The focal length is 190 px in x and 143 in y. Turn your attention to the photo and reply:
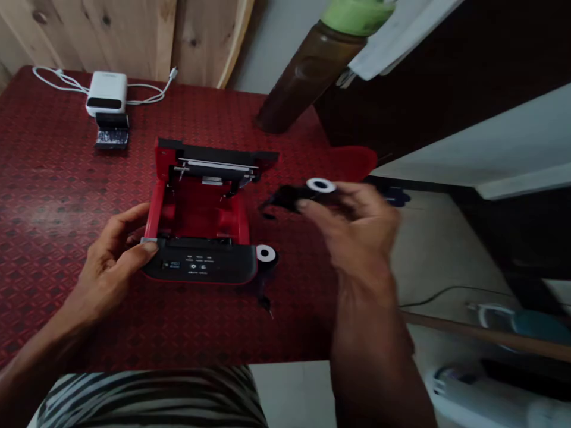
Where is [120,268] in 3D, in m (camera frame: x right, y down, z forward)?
(-0.124, 0.062, 0.119)

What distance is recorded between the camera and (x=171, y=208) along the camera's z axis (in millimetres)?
205

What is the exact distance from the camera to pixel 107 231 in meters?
0.142

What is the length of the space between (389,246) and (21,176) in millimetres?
511

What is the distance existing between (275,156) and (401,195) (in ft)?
6.654

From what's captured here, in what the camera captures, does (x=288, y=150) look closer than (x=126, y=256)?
No

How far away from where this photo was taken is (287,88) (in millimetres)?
390

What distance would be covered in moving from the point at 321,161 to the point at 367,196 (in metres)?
0.278

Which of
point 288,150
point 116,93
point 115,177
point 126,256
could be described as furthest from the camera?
point 288,150

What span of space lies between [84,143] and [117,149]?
64 millimetres

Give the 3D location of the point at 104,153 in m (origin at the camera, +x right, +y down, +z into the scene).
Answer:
(-0.299, -0.149, 0.244)

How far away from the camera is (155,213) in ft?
0.589

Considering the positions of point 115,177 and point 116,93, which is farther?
point 116,93

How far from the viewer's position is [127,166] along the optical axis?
10.16 inches

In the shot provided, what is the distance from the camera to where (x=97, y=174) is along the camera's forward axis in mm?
224

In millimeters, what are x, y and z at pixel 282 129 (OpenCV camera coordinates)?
(-6, -256, 487)

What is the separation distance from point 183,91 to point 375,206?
1.638 ft

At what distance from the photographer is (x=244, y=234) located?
0.233 meters

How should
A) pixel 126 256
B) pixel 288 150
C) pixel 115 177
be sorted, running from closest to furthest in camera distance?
pixel 126 256, pixel 115 177, pixel 288 150

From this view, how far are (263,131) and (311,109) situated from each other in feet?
0.705

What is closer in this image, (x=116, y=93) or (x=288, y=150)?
(x=116, y=93)

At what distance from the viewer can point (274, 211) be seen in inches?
15.30

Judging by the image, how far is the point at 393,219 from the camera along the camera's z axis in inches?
10.81
